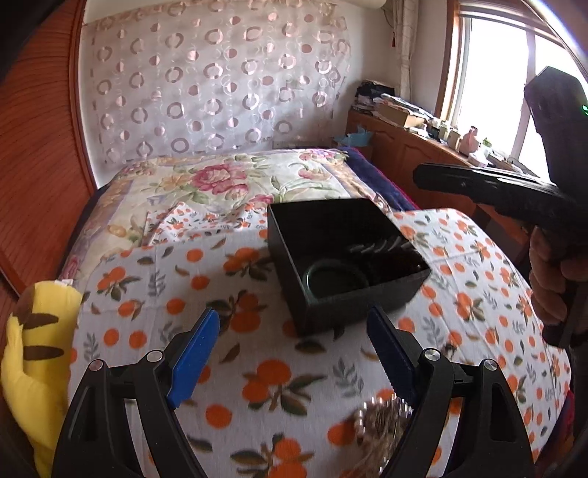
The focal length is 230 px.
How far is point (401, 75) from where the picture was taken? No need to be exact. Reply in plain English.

1410 millimetres, roughly.

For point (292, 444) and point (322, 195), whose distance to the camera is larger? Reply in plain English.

Looks like point (322, 195).

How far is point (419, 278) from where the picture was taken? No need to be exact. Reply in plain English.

179 millimetres.

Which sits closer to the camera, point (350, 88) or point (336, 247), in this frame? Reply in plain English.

It looks like point (336, 247) is nearer.

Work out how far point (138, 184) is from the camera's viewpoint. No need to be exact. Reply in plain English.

Estimated at 848 millimetres.

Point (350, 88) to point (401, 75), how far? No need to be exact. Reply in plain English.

I'd say 533 millimetres.

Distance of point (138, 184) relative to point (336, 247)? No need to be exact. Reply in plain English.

Just about 1013 millimetres.

